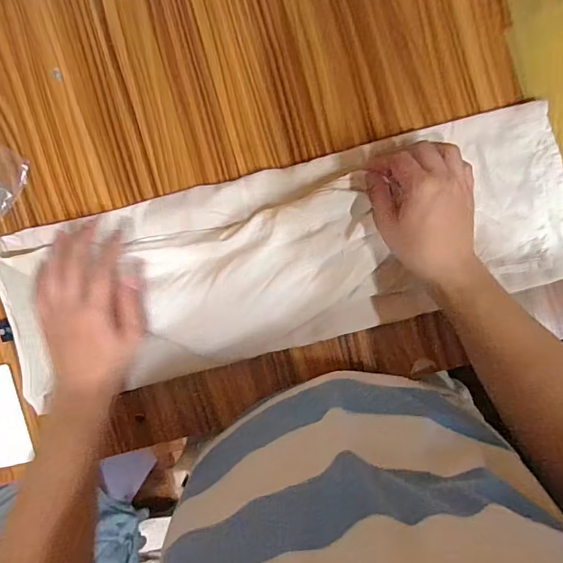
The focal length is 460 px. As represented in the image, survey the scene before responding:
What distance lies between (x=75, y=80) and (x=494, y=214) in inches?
19.35

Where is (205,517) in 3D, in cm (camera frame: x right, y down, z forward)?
(-5.5, 17.0, 31.8)

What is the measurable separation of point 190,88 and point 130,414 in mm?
382

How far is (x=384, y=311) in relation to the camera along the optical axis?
51.9 cm

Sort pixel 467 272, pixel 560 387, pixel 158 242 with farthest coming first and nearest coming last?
pixel 158 242, pixel 467 272, pixel 560 387

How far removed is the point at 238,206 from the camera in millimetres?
502

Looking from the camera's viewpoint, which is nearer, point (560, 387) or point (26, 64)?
point (560, 387)

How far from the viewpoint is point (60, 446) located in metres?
0.397

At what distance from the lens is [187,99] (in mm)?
520

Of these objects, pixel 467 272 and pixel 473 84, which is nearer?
pixel 467 272

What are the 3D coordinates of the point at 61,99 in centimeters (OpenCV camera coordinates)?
(-25.2, -20.7, 51.8)

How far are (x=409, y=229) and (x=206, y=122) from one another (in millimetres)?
256

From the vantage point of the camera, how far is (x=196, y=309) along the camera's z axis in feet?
1.590

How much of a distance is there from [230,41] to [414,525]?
501 millimetres

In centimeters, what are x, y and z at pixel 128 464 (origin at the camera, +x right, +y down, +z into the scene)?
(-40.1, 47.8, 114.8)

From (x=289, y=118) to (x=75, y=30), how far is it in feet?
0.853

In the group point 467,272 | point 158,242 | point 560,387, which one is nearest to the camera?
point 560,387

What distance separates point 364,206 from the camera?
0.491 metres

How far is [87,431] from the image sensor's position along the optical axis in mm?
408

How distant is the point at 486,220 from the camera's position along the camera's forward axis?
1.703 ft

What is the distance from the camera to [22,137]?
1.697 feet

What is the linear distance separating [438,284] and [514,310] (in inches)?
2.62
